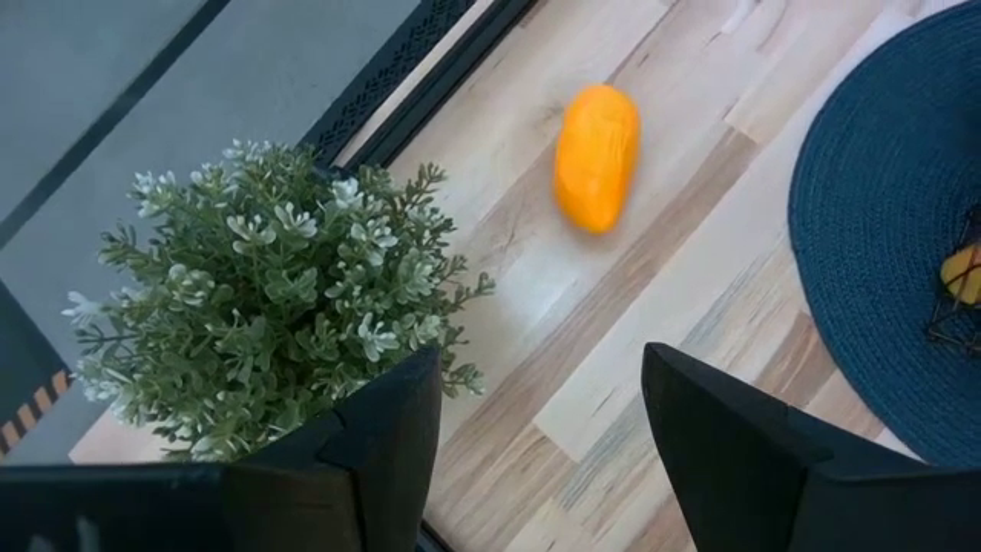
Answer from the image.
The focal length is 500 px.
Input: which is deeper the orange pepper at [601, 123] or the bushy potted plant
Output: orange pepper
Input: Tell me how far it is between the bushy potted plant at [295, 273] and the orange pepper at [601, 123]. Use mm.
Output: 239
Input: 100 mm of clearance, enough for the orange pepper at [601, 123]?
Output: Yes
